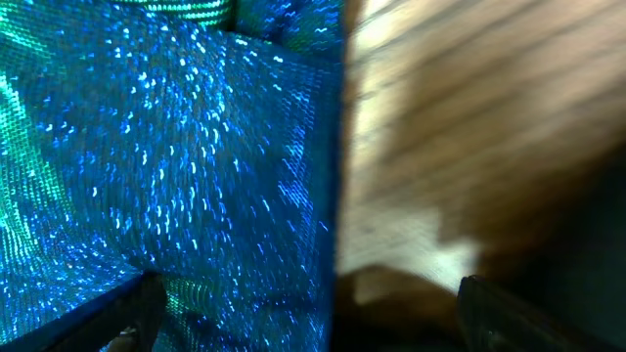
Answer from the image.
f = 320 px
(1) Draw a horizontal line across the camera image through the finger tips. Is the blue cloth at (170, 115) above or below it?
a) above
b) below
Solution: a)
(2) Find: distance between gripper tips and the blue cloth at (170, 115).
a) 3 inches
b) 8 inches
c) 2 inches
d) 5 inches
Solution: a)
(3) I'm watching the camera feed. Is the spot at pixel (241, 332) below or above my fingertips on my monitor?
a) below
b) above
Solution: a)
